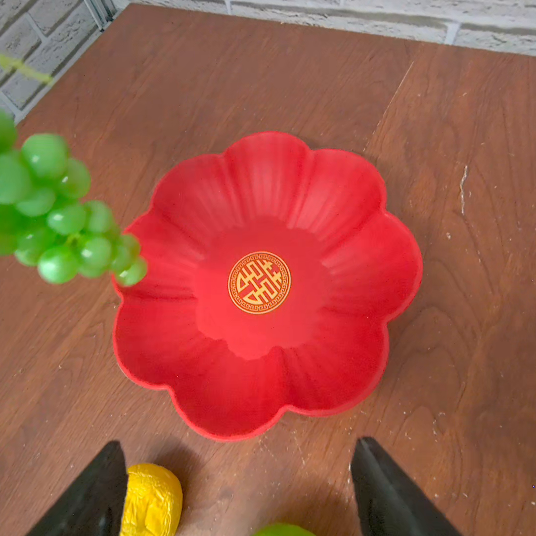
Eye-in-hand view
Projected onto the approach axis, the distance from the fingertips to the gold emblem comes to 22.2 cm.
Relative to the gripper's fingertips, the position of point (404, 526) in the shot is lower.
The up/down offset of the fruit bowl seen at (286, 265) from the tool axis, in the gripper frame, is 5.6 cm down.
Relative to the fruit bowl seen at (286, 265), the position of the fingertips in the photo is lower.
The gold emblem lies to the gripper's right.
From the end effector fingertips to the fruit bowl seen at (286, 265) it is 23.8 cm.
